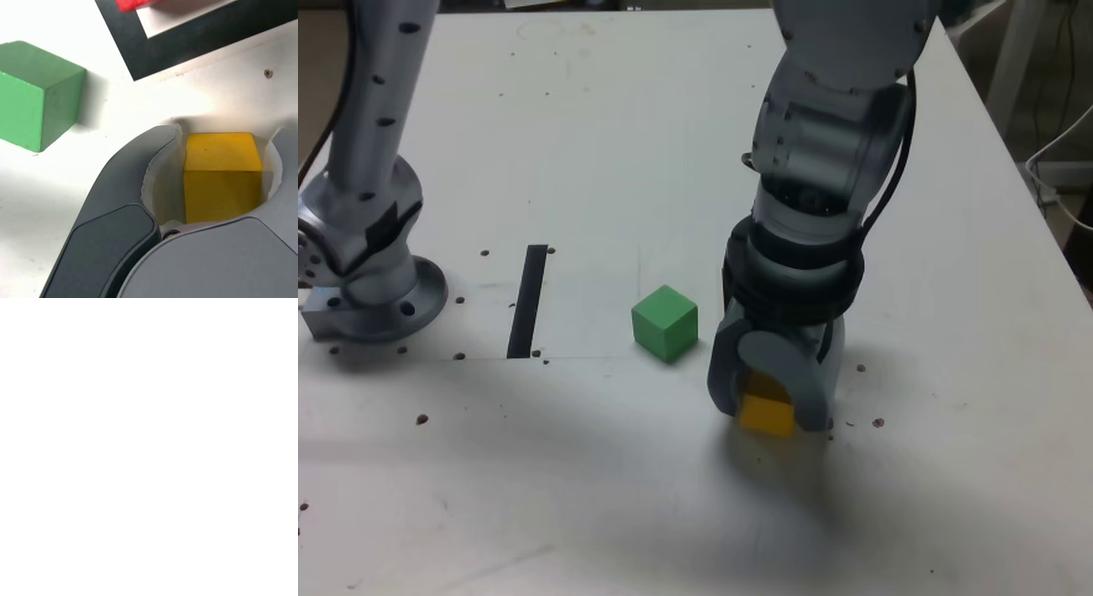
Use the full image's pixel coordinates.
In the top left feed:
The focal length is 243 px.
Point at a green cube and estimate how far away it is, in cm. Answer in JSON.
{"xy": [30, 93], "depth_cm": 11.1}
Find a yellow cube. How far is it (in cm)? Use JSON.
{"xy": [221, 175], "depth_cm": 11.9}
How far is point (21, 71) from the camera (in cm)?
11.4
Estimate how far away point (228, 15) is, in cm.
11.8
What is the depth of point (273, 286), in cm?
5.0
